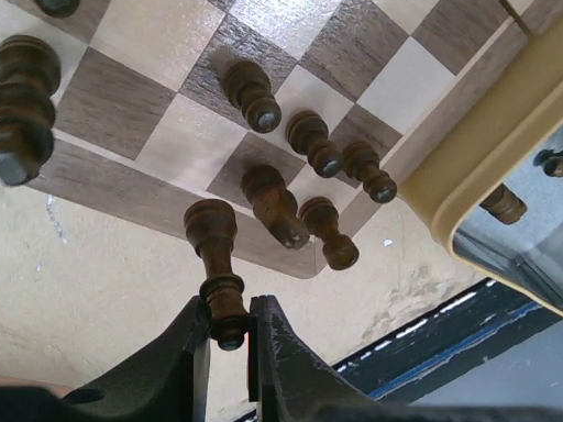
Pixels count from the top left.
Query: Depth estimate for pixel <69, 212>, please. Round it.
Result: 20 cm.
Query: Which is farther from the spot the photo was taken from, pixel <291, 30> or pixel <101, 261>?
Result: Pixel <101, 261>.
Query: Would you say pixel <128, 125> lies more than 10 cm from where the camera is? Write 1 for yes and 0 for no.
Result: 1
Query: Guess how far pixel <257, 69> is from the lens. Round it.
Result: 16 cm.
